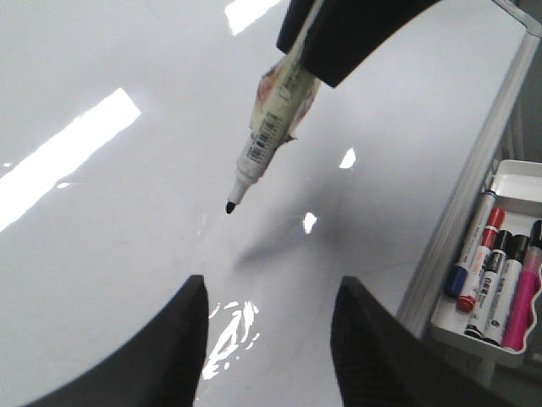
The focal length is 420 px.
Operator: Give the pixel coordinates of a marker.
Robot: x=271, y=136
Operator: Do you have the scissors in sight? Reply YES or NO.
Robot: NO.
Operator: Find the board. Give the pixel, then the depth in inches.
Robot: x=102, y=255, 8.4in
Operator: Need to know the nearer one: the white tray or the point at x=163, y=168.
Robot: The point at x=163, y=168.
